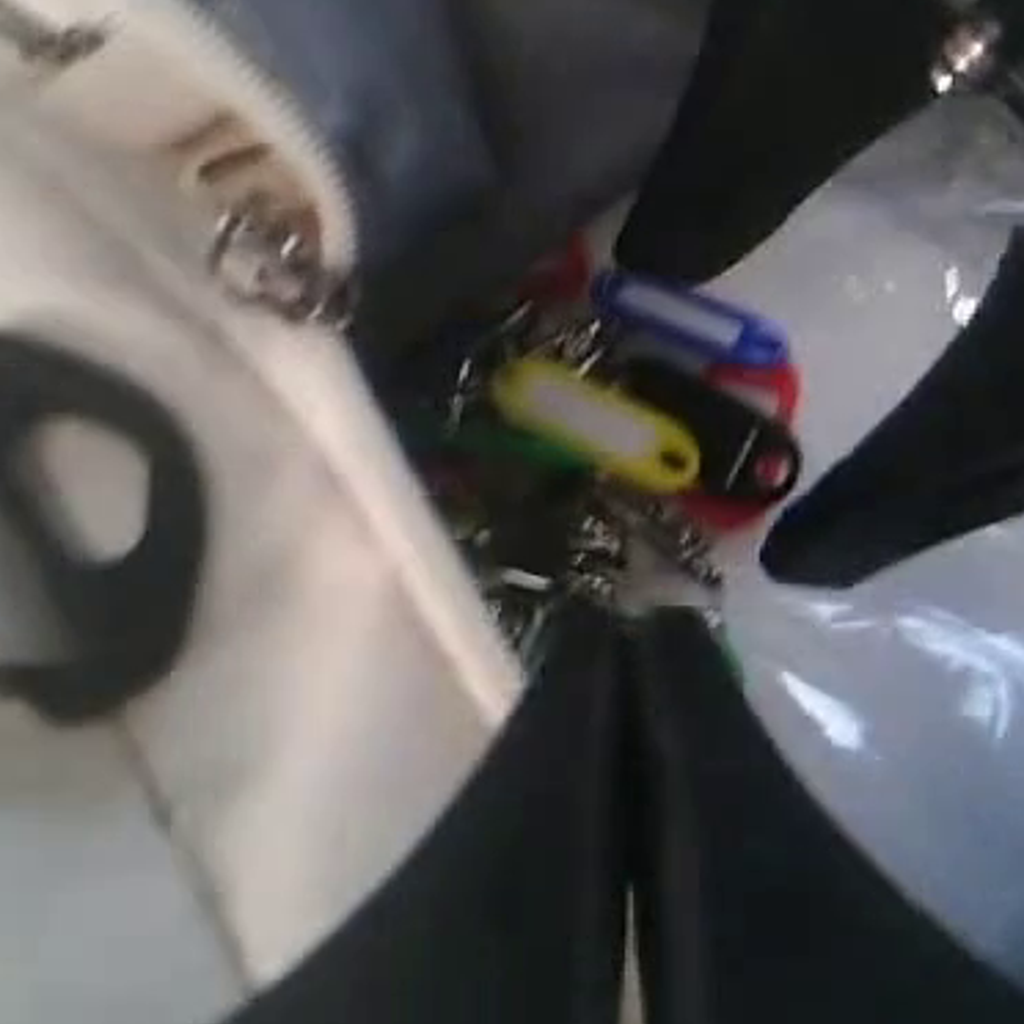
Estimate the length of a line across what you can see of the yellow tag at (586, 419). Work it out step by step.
Real size: about 4.7 cm
Edges: (498, 375), (697, 474)
Apparent size = sqrt((697 - 498)^2 + (474 - 375)^2) = 222 px
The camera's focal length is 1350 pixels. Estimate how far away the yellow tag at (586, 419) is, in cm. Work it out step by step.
Distance from the camera = focal length * real size / apparent size = 1350 * 4.7 / 222 = 28.6 cm
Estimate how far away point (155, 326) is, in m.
0.183
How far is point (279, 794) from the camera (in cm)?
15.4
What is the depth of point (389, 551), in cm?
17.1
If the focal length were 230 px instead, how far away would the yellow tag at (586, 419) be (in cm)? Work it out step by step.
Distance from the camera = focal length * real size / apparent size = 230 * 4.7 / 222 = 4.9 cm
